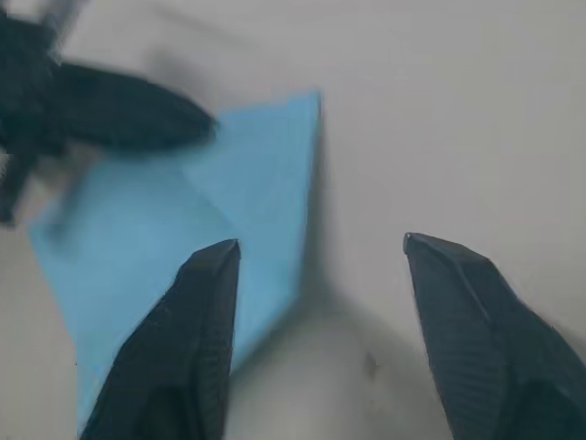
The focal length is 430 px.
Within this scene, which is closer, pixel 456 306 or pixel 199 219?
pixel 456 306

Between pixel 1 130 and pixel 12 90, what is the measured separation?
0.02 meters

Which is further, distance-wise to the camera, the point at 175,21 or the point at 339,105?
the point at 175,21

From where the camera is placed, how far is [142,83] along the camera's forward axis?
188 millimetres

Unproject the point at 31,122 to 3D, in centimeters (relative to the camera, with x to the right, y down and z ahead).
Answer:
(-11.3, -4.2, 18.1)

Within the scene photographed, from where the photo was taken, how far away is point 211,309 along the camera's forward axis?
0.07 meters

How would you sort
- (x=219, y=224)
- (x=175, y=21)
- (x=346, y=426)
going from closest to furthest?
(x=346, y=426) → (x=219, y=224) → (x=175, y=21)

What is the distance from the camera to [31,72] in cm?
17.7

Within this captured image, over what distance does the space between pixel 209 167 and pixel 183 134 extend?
2.0 centimetres

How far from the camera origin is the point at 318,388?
0.428 feet

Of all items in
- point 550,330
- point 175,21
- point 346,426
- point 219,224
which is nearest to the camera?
point 550,330

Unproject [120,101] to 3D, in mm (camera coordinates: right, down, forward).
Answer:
(-76, -52, 186)

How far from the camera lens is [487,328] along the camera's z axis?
64 mm

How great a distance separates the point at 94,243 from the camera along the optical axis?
0.20 m

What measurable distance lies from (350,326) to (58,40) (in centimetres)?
18.0

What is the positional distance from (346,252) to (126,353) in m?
0.10

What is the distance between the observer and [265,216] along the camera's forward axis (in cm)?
16.4

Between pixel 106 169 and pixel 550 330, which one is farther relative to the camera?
pixel 106 169

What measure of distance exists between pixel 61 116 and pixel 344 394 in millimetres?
160

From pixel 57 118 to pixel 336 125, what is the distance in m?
0.12

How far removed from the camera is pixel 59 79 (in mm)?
184

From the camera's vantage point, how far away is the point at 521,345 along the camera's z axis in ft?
0.20

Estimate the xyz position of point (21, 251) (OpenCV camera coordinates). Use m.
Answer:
(-0.136, 0.016, 0.212)
